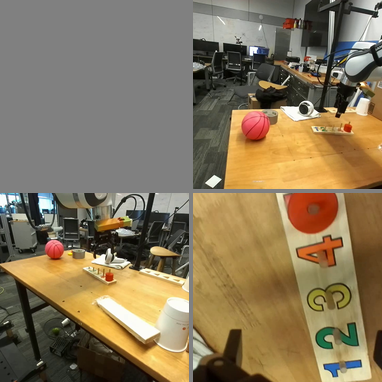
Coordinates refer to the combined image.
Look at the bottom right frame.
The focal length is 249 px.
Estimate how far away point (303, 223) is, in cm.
22.4
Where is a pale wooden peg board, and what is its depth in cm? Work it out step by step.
Pixel: (315, 275)
Opposite edges: (298, 285), (356, 275)
Size in pixels = √((356 - 298)² + (285 - 275)²) = 59 px
Physical size ≈ 5.5 cm
Distance = focal length × physical size / size in pixels = 249 × 5.5 / 59 = 23.2 cm
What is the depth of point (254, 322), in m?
0.28
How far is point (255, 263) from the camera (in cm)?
25.1
